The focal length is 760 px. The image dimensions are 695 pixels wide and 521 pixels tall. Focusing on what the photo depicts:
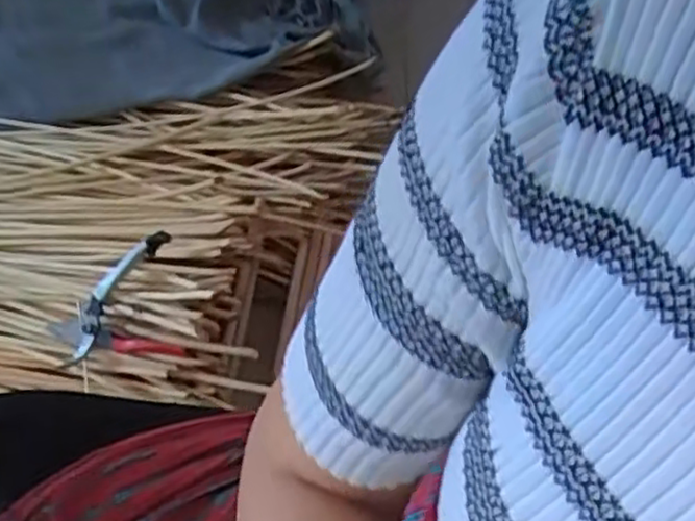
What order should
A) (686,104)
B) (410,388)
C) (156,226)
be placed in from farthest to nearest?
(156,226) > (410,388) > (686,104)

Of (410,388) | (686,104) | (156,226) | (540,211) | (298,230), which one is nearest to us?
(686,104)

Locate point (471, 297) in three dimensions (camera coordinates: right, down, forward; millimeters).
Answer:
(41, 12, 258)

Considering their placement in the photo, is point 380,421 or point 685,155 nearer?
point 685,155

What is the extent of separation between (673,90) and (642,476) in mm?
105

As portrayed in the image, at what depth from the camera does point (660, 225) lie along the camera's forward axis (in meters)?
0.207

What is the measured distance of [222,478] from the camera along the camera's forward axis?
522 millimetres

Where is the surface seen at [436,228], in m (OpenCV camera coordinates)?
(0.030, -0.011, 0.259)

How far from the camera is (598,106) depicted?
209mm

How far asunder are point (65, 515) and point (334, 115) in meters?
0.730

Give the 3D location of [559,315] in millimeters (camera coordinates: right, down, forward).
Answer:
(63, 16, 233)

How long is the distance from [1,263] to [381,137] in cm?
55.4

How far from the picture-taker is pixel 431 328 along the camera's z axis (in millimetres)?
274

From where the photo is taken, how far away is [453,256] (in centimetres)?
25.6

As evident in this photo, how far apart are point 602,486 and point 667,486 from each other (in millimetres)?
19

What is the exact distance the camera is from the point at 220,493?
0.520 metres

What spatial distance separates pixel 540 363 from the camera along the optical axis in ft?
0.791

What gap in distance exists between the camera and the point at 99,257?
913mm

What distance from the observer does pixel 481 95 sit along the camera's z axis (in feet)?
0.780

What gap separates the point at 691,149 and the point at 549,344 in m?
0.071

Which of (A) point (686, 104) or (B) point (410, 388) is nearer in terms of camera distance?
(A) point (686, 104)

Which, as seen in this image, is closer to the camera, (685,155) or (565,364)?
(685,155)

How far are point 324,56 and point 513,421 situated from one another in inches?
37.47
